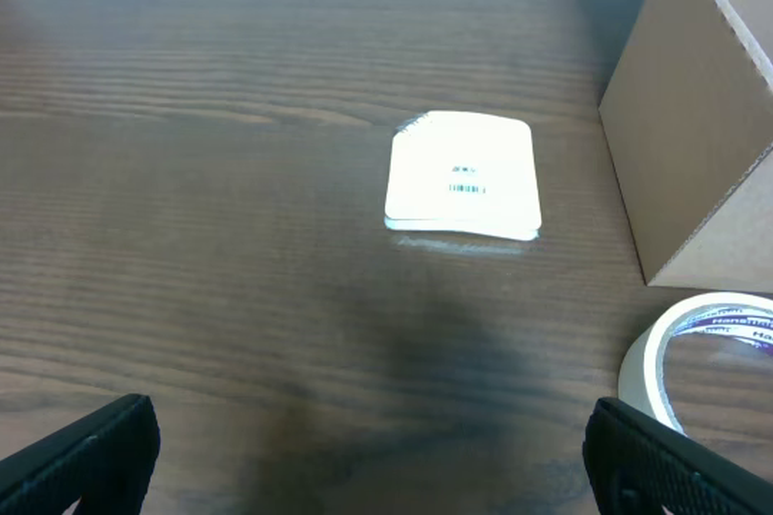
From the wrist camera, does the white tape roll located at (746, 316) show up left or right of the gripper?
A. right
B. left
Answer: A.
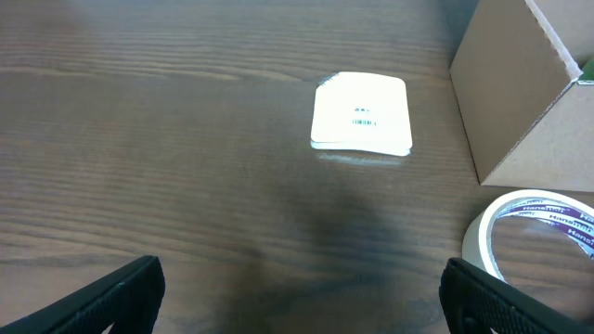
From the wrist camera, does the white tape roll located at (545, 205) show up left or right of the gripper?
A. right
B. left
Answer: A.
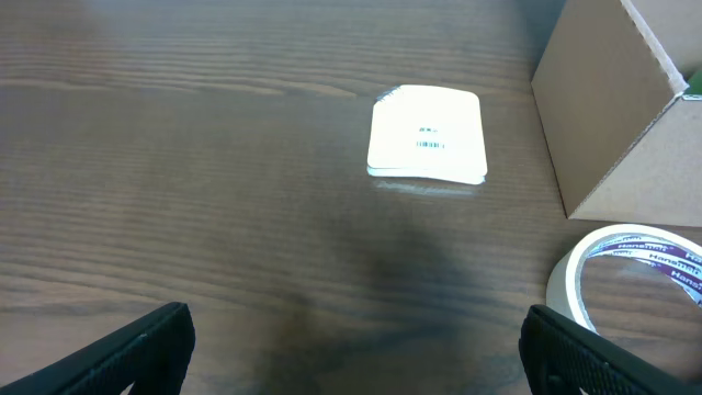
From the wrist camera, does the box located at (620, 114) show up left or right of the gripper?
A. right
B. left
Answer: A.
